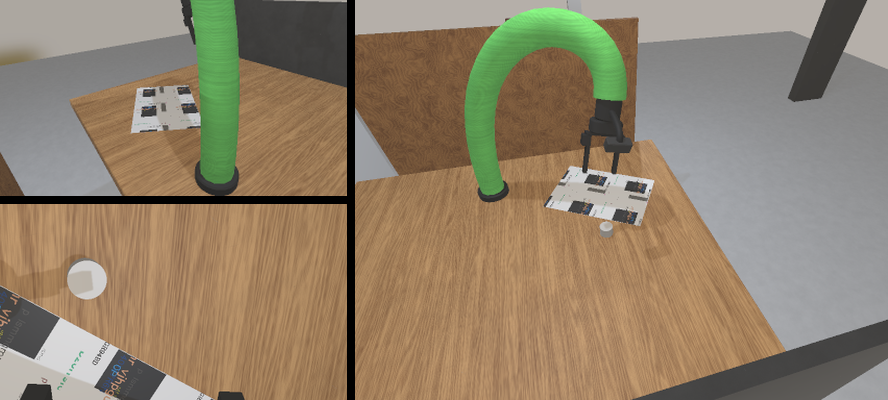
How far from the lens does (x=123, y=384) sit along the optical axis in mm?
320

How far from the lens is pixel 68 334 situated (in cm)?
28.7

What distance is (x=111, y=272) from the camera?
0.946 ft

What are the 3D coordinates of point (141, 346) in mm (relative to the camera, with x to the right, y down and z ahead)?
(-35, 47, 318)

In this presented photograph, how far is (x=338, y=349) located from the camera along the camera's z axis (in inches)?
16.43

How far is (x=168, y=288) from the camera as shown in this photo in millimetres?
313

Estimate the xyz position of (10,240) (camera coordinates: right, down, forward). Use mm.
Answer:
(-145, -55, 250)

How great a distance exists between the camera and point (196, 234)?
310 millimetres

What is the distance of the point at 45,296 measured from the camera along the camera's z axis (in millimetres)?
271

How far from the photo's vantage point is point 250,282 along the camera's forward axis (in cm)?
34.7

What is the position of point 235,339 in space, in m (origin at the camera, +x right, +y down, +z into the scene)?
(0.071, 0.044, 0.358)

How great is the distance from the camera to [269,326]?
0.370 meters
